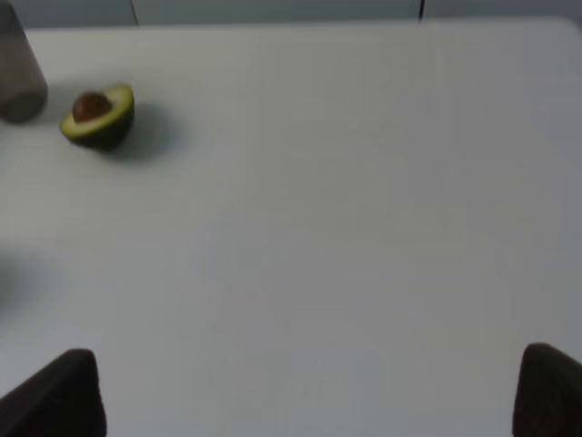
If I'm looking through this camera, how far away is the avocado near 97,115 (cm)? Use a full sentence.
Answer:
In this image, the depth of the avocado near 97,115 is roughly 44.6 cm.
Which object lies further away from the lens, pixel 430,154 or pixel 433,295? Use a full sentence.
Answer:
Of pixel 430,154 and pixel 433,295, the camera is farther from pixel 430,154.
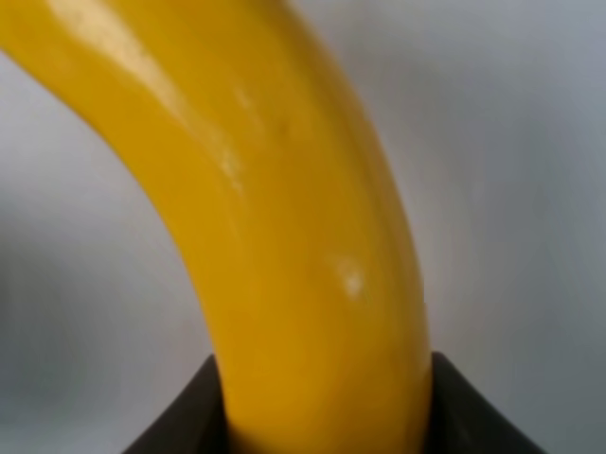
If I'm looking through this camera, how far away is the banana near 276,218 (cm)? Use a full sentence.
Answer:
In this image, the depth of the banana near 276,218 is roughly 7.0 cm.
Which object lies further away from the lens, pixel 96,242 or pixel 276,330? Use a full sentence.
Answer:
Of pixel 96,242 and pixel 276,330, the camera is farther from pixel 96,242.
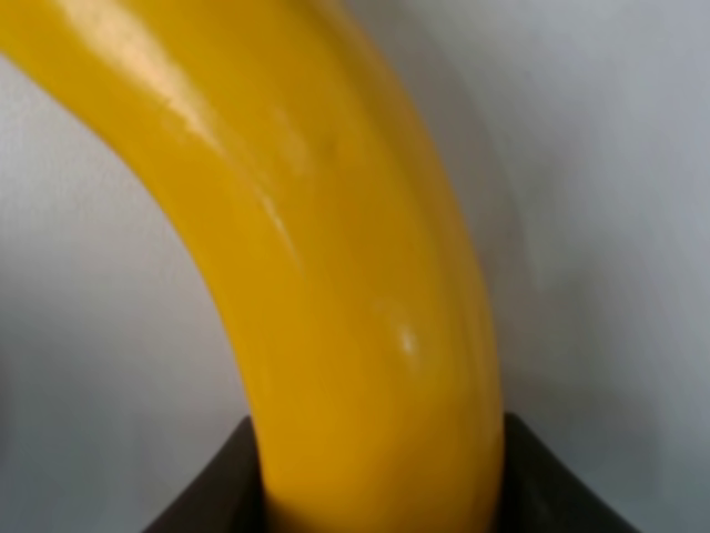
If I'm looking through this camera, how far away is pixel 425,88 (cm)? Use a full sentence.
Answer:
In this image, the depth of pixel 425,88 is roughly 10.3 cm.
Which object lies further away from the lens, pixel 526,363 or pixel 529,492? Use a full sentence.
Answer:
Of pixel 526,363 and pixel 529,492, the camera is farther from pixel 526,363.
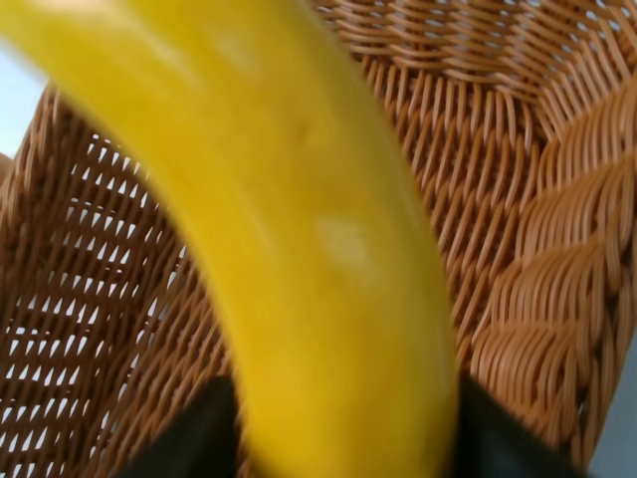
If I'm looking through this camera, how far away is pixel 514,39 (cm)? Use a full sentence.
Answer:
In this image, the depth of pixel 514,39 is roughly 21.8 cm.
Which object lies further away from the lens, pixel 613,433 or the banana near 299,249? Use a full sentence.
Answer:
Of pixel 613,433 and the banana near 299,249, the camera is farther from pixel 613,433.
